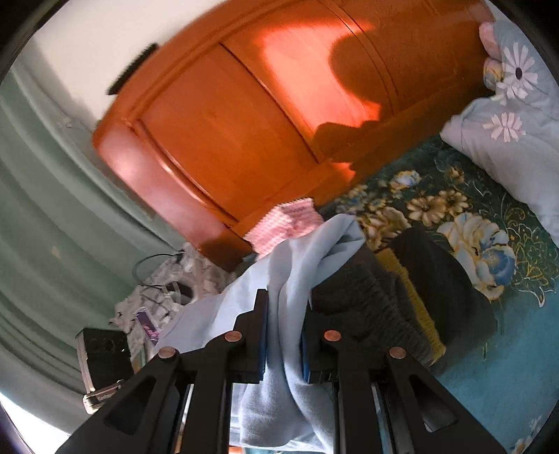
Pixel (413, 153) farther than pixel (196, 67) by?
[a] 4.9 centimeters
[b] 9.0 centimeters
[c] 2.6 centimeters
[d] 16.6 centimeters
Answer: d
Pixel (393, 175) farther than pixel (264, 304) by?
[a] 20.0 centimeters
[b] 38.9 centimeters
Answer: b
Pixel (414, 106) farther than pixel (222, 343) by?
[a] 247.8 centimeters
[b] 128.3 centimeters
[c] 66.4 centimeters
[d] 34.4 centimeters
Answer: d
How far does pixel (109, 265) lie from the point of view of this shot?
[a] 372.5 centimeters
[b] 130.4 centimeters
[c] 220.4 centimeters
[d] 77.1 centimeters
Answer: d
